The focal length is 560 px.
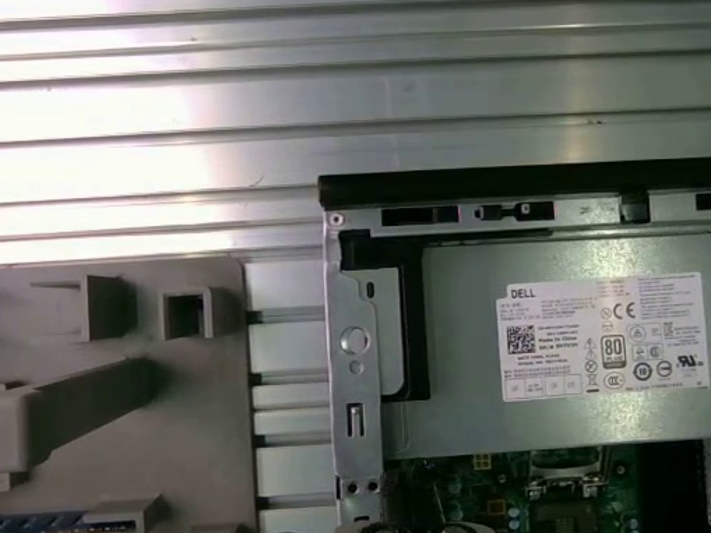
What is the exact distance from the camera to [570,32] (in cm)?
36.6

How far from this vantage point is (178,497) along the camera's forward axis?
1.144 ft

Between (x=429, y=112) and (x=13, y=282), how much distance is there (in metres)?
0.290

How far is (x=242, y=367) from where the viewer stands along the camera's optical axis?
35.4cm

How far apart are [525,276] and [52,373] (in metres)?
0.304

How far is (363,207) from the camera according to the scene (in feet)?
0.630

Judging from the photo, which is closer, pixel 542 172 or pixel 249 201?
pixel 542 172

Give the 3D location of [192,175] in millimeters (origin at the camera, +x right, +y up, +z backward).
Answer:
(-106, 59, -365)

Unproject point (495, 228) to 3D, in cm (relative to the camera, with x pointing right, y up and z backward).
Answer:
(4.9, 1.3, -19.2)

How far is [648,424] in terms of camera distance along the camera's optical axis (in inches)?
7.76

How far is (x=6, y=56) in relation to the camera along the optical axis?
372 millimetres

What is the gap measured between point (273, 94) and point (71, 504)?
0.292m

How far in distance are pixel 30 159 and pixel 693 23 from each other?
45.0 cm

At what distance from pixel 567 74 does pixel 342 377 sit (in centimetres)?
28.3

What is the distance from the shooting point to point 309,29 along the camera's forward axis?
369mm

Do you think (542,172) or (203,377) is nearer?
(542,172)

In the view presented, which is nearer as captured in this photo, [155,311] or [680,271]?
[680,271]

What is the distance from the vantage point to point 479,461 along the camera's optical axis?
327mm

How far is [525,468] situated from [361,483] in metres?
0.187

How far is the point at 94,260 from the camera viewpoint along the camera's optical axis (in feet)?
1.197

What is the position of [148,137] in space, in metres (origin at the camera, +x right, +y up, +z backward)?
(-0.135, 0.084, -0.368)
